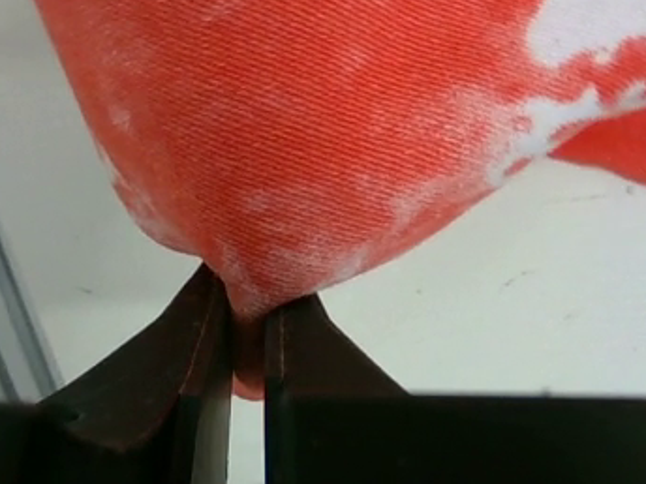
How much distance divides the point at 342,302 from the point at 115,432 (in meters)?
0.188

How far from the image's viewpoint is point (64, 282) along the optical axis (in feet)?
0.847

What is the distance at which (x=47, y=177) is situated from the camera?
0.778 feet

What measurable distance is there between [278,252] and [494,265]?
0.413 ft

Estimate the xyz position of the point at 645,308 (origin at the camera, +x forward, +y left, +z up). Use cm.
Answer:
(24.5, -10.4, -2.1)

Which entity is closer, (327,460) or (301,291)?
(327,460)

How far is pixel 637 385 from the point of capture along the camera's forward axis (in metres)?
0.260

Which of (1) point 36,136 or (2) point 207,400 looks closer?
(2) point 207,400

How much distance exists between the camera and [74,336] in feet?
0.888

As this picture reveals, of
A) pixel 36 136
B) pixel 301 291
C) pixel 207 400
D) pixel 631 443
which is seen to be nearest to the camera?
pixel 631 443

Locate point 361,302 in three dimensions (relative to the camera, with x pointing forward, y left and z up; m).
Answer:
(0.252, -0.013, -0.020)

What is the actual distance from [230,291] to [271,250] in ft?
0.034

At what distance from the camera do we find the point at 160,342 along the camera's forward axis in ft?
0.325

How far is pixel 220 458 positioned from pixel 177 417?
0.154 ft

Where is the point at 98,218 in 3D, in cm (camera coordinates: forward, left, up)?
(24.4, 7.6, 0.8)

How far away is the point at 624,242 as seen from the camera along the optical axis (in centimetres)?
23.3

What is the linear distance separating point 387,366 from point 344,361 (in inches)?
6.85

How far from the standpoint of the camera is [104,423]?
2.77 inches

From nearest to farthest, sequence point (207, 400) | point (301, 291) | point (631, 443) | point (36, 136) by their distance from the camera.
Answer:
1. point (631, 443)
2. point (207, 400)
3. point (301, 291)
4. point (36, 136)

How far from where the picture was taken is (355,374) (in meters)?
0.090

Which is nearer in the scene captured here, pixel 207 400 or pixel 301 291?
pixel 207 400

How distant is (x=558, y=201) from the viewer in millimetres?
228

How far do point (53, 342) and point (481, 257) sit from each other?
15.9cm
